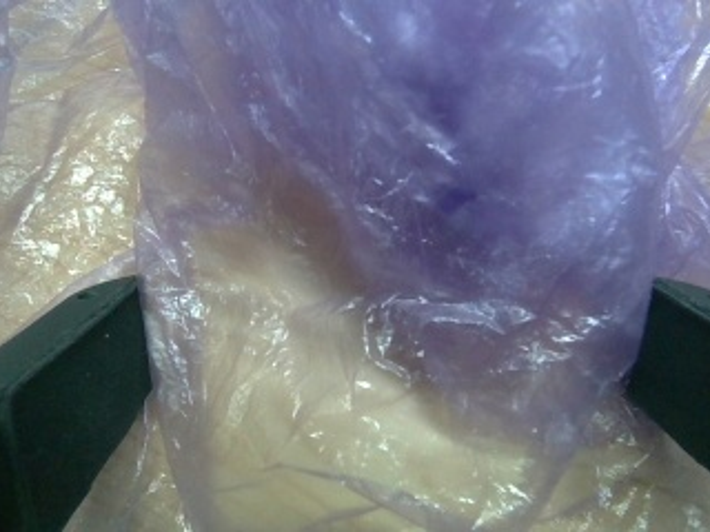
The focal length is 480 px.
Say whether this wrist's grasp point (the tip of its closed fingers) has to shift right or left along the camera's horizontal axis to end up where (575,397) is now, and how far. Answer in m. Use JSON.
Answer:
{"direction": "right", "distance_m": 0.035}

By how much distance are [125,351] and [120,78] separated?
0.246 ft

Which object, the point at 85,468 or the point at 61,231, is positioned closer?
the point at 85,468

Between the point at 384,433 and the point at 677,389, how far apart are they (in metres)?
0.050

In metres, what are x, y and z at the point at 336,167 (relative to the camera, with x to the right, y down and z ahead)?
(-0.004, -0.021, 0.101)

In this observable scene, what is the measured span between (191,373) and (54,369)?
1.08 inches

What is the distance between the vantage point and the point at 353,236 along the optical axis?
9.8 centimetres

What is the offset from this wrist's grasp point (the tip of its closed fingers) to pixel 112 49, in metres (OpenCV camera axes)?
(-0.071, -0.064, 0.013)

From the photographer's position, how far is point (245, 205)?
10.3 centimetres

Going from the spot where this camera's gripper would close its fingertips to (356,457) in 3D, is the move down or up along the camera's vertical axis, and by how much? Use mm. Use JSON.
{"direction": "down", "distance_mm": 26}

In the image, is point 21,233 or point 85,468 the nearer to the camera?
point 85,468

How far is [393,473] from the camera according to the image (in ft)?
0.272

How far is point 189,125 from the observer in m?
0.106

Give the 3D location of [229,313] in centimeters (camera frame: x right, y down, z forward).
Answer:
(-2.4, 0.9, 9.1)

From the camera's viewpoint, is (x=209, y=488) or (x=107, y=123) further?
(x=107, y=123)

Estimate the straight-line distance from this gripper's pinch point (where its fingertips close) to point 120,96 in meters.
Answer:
0.079

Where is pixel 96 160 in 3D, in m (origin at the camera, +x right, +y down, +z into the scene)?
(-0.057, -0.023, 0.104)

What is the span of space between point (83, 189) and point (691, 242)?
132mm

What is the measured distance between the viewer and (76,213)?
3.85 inches

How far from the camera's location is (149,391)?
8.8 cm

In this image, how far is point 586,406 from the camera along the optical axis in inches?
3.56

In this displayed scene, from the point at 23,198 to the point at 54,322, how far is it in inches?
1.65

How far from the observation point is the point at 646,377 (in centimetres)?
8.8

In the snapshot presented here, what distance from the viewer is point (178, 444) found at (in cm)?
8.5

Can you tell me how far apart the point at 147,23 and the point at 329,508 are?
115mm
